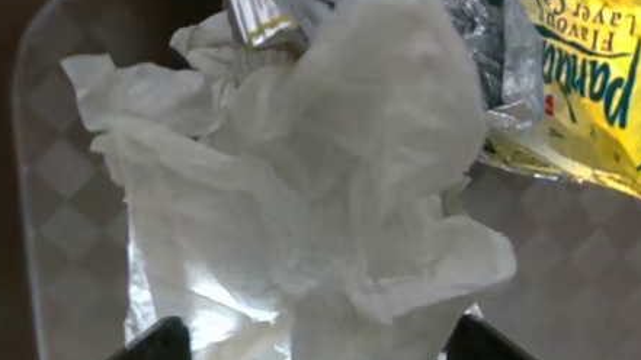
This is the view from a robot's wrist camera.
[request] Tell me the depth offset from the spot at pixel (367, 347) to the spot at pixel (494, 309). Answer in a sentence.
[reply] Relative to the spot at pixel (367, 347), the spot at pixel (494, 309) is further back by 5.7cm.
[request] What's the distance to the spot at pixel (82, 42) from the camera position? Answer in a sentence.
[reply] The camera sees the spot at pixel (82, 42) at a depth of 11.6cm.
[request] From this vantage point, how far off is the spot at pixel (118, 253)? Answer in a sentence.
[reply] The photo places the spot at pixel (118, 253) at a depth of 13.0cm.
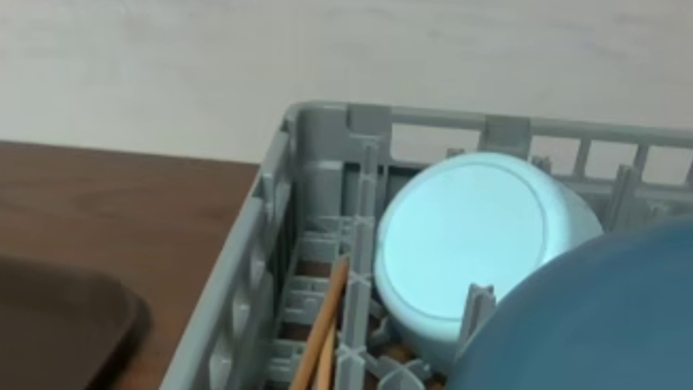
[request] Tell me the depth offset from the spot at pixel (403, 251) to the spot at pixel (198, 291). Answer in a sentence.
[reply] Relative to the spot at pixel (403, 251), the spot at pixel (198, 291) is further back by 10.0cm.
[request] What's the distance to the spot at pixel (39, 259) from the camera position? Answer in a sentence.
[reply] The camera sees the spot at pixel (39, 259) at a depth of 45.7cm.
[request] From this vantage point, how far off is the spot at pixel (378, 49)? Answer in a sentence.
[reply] The photo places the spot at pixel (378, 49) at a depth of 57.9cm.
